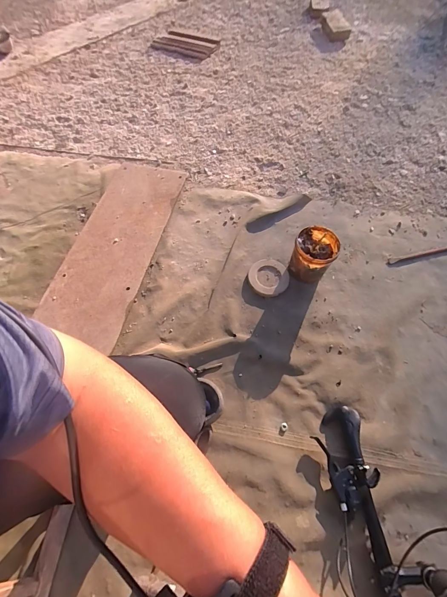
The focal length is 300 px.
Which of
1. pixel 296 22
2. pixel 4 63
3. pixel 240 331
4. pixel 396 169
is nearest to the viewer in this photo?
pixel 240 331

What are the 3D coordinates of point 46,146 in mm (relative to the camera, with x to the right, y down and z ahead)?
(-729, -626, 1218)

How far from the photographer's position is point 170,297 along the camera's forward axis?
0.86 metres

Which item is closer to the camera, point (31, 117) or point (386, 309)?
point (386, 309)

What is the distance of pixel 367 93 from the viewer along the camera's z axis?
1.38 meters

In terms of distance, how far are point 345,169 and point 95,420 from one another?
4.151ft

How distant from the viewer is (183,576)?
185 millimetres

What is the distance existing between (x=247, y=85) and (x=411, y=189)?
0.90 meters

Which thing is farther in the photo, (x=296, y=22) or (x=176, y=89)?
(x=296, y=22)

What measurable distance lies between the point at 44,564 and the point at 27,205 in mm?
1012

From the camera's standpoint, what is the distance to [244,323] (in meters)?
0.84

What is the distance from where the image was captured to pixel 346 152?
3.961ft

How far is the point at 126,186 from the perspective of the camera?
41.65 inches

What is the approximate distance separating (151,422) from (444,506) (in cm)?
75.9

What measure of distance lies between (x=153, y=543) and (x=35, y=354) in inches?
5.58

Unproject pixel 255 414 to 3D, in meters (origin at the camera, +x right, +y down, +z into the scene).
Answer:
(0.079, 0.285, 0.727)

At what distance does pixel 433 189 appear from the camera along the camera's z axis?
1104 millimetres

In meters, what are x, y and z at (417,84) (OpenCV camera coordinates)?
(0.935, -1.027, 1.425)

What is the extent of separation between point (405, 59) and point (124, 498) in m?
2.15

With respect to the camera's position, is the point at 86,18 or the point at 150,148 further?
the point at 86,18

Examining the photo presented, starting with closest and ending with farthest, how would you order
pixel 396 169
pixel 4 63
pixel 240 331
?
pixel 240 331 → pixel 396 169 → pixel 4 63

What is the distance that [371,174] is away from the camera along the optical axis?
1.15 meters

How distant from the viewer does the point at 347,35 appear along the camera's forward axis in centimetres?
160.6
